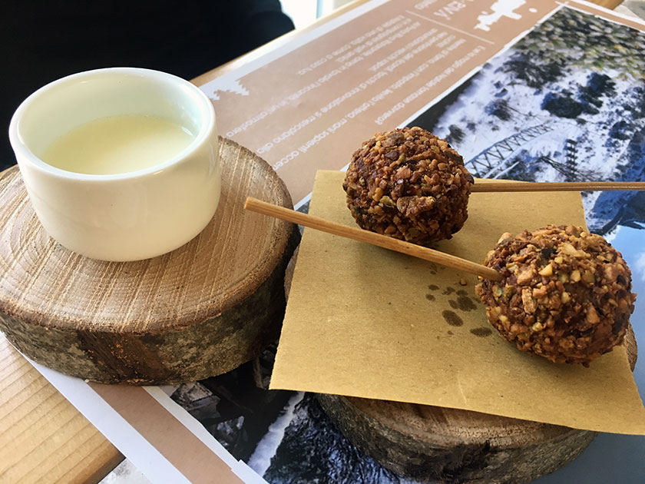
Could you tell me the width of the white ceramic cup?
It measures about 6.8 cm.
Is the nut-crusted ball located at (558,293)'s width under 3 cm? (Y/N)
N.
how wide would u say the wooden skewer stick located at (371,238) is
Something like 0.3 cm.
